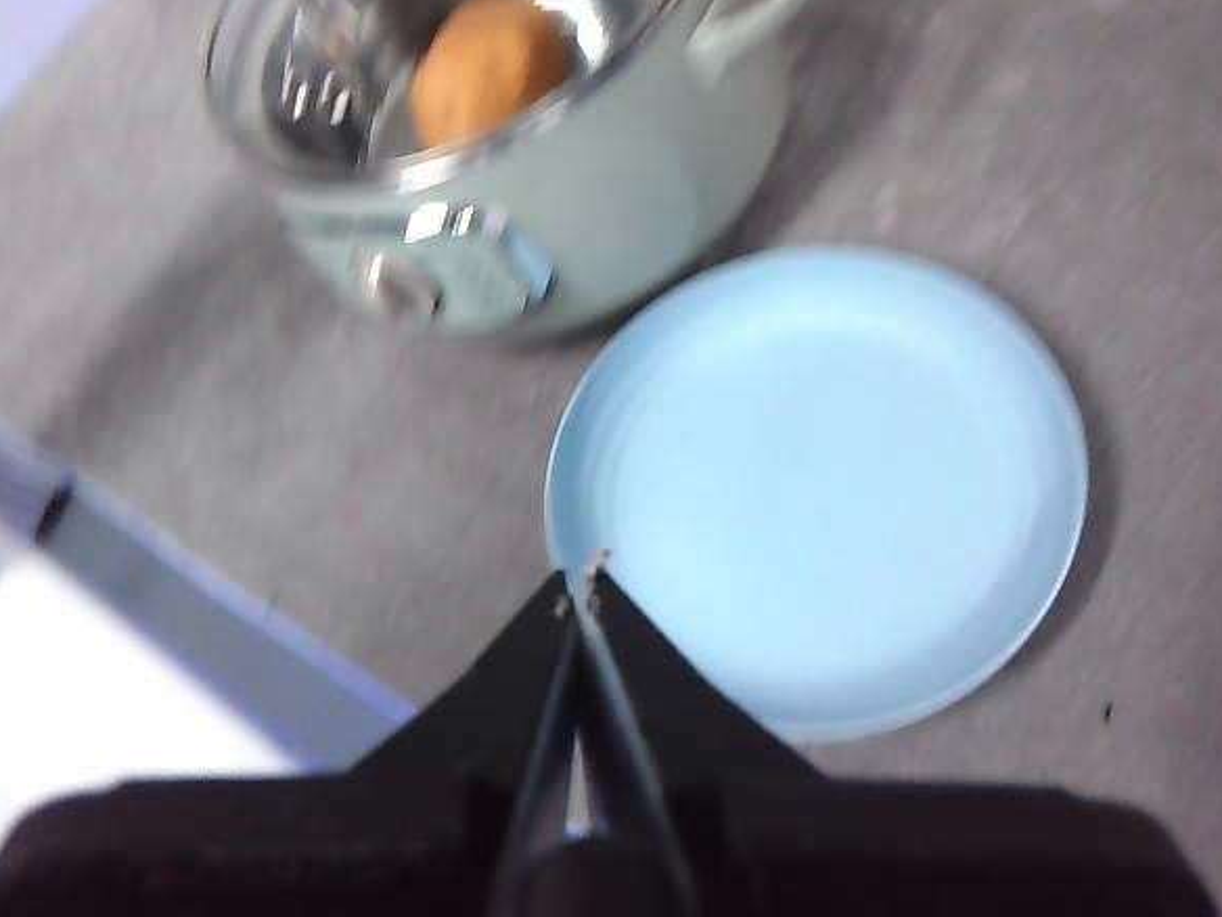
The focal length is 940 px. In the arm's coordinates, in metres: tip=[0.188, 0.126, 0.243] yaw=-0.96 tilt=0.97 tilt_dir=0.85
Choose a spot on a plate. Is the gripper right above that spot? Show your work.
Plate: pixel (821, 457)
Where the gripper would land: (799, 832)
Error right in the image ≈ 0.026 m
Error up in the image ≈ 0.135 m
Image right, in the arm's axes = (cos(yaw), sin(yaw)) = (cos(-0.96), sin(-0.96)) = (0.574, -0.819)
Image up, in the arm's axes = (-sin(yaw), cos(yaw)) = (0.819, 0.574)
Move = error right · image right + error up · image up = 0.026 · (0.574, -0.819) + 0.135 · (0.819, 0.574) = (0.125, 0.056) m
New position = tip + move = (0.188, 0.126) + (0.125, 0.056) = (0.313, 0.182) m
Distance to move = √(0.125² + 0.056²) = 0.137 m
Lined up (within 0.02 m)? 0.137 ≥ 0.02, so no
